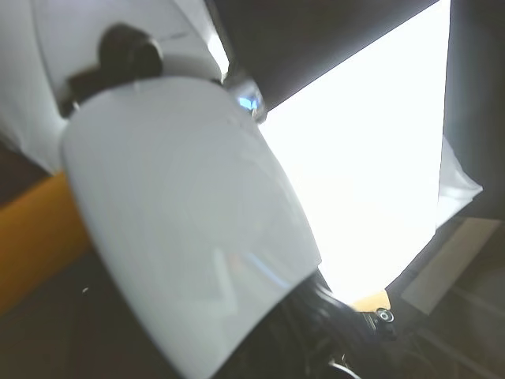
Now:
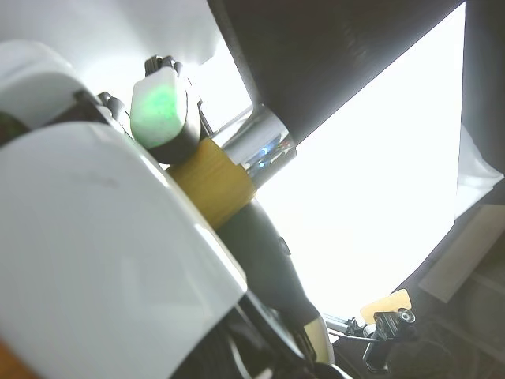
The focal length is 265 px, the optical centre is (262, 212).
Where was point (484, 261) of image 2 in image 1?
[464, 275]
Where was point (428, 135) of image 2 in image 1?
[411, 143]
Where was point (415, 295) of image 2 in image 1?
[398, 306]
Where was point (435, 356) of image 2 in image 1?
[416, 368]
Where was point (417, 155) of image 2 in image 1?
[400, 162]
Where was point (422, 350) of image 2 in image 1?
[403, 362]
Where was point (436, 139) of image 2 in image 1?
[419, 148]
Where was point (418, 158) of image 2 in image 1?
[402, 165]
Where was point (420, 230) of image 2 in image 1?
[403, 237]
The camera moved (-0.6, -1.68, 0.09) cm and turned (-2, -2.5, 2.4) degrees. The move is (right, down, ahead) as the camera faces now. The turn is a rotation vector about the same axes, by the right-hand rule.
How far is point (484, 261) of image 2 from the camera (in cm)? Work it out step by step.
Match in image 1: (464, 275)
Lens distortion: too large to triangulate
Estimated depth ≈ 164.5 cm
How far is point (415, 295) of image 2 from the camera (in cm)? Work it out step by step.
Match in image 1: (398, 306)
Lens distortion: small
Without the rotation = (398, 306) rotated by (2, 2.5, -2.4) degrees = (415, 292)
Disparity in y = 292 − 295 = -3 px, too small to triangulate
Estimated depth ≈ 166.3 cm
